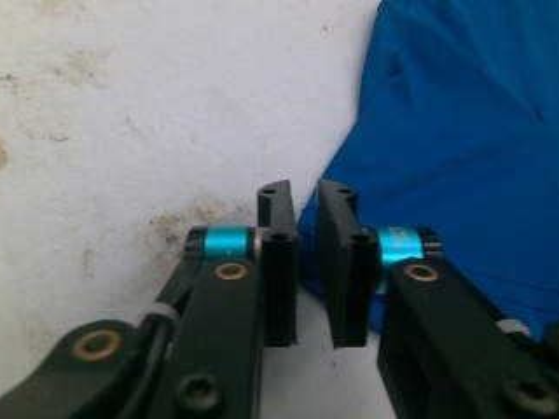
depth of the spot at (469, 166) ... 15cm
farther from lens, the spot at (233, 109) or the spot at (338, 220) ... the spot at (233, 109)
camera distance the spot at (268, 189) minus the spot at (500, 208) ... -4cm
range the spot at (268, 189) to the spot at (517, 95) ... 14cm
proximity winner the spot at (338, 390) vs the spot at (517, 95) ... the spot at (338, 390)
